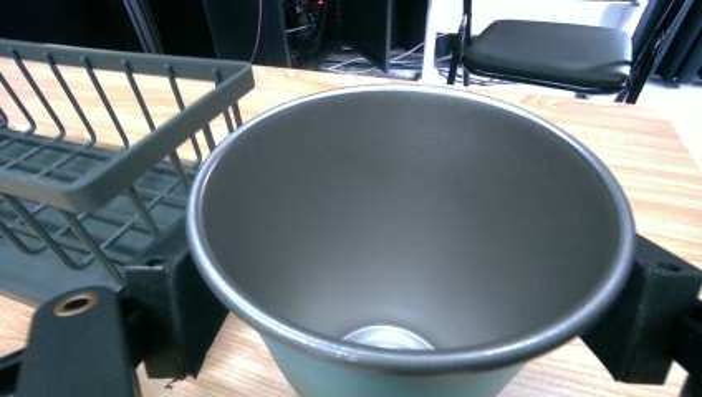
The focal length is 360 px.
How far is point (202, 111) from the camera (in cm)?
13.2
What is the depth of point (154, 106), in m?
0.363
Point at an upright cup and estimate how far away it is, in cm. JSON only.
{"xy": [409, 248], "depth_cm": 13.2}
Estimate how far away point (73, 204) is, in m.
0.097
